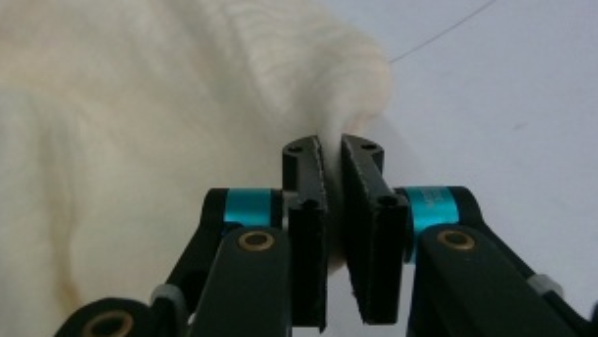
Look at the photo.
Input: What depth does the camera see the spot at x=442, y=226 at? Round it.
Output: roughly 8 cm
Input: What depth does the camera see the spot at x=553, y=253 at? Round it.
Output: roughly 16 cm
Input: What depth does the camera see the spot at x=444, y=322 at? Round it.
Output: roughly 6 cm
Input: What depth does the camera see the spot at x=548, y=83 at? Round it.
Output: roughly 19 cm
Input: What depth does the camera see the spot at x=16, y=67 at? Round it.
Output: roughly 18 cm
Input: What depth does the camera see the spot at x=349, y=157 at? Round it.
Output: roughly 10 cm
